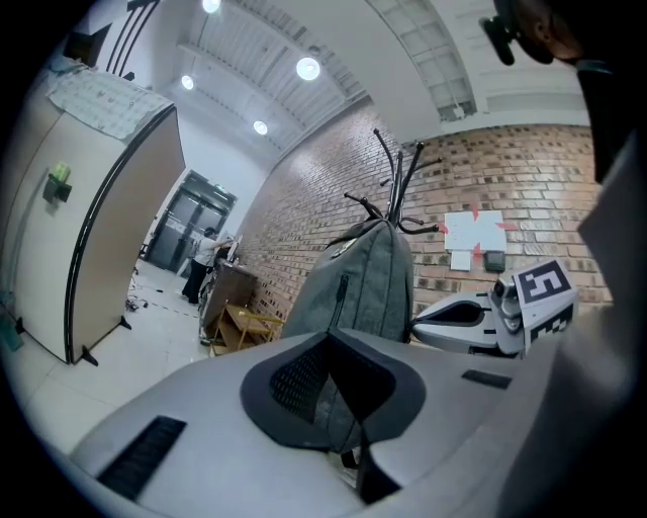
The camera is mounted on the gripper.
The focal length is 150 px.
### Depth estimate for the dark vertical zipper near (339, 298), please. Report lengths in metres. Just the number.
0.23

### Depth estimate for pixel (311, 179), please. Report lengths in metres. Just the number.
1.94

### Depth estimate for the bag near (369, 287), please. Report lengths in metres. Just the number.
0.21

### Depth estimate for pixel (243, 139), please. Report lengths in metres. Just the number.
3.77

